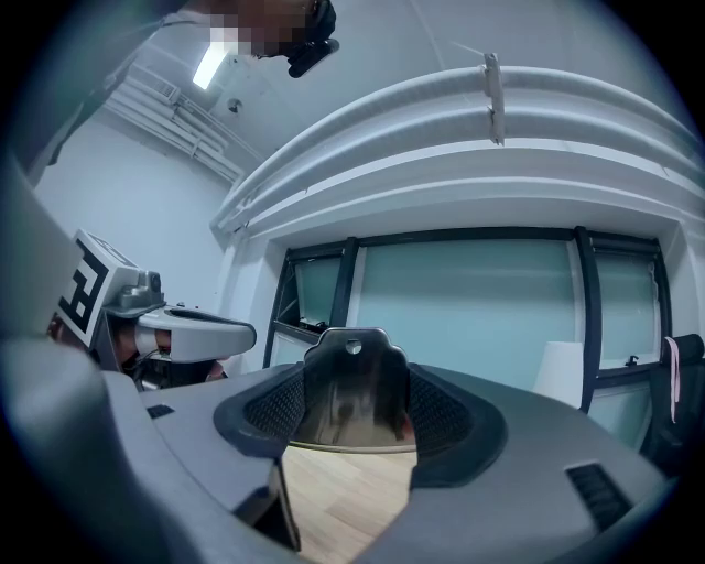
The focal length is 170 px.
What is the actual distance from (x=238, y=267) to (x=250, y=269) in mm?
435

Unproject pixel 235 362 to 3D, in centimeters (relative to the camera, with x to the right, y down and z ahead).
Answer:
(-137.0, 92.2, 154.6)

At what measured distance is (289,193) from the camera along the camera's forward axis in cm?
118.3

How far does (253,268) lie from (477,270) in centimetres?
212.9

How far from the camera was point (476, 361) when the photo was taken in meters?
0.787

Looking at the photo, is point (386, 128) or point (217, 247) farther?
point (217, 247)

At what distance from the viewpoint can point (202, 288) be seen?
1.816 m

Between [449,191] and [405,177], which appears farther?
[405,177]

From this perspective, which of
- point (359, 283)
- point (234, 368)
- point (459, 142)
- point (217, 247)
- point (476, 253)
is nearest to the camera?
point (459, 142)

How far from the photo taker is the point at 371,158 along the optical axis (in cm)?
80.4

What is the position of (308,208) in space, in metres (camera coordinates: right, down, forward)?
(-0.417, -0.663, 1.398)

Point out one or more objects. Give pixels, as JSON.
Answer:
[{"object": "polished plate", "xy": [354, 386]}]

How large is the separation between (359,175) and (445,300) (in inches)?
38.88

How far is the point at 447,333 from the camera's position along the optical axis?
3.028 feet

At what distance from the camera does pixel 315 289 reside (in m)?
1.776

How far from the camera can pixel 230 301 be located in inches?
76.10

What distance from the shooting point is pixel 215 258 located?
1966mm

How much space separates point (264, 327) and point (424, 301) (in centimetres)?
165.1
